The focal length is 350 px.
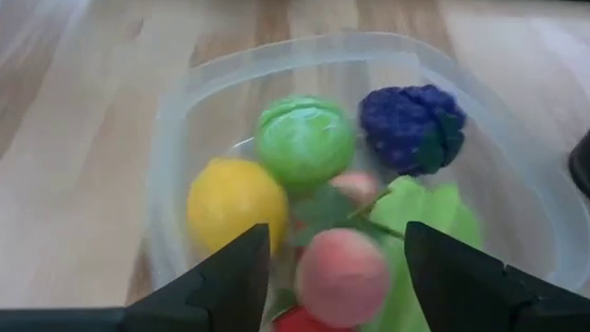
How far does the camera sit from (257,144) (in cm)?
16.1

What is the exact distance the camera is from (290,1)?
31.1 cm

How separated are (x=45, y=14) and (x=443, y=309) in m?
0.342

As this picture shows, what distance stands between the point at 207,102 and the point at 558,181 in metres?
0.230

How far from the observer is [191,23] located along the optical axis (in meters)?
0.283

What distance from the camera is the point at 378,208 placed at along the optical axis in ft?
0.461

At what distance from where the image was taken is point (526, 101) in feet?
0.825

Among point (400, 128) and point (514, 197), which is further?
point (514, 197)

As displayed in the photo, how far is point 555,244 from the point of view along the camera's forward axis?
182 mm

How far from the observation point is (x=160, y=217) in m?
0.180

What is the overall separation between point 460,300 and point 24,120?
252 mm

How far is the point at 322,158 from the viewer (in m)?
0.154

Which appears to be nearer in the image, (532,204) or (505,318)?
(505,318)

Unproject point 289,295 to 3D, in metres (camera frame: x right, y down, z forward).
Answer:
(-0.002, 0.050, 0.133)

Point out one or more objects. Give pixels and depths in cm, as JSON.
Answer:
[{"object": "pink peach", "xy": [341, 277], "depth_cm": 11.7}]

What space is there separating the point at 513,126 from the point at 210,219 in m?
0.215

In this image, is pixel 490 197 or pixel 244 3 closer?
pixel 490 197

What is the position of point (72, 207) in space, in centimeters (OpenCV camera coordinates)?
(-11.6, 2.2, 18.2)
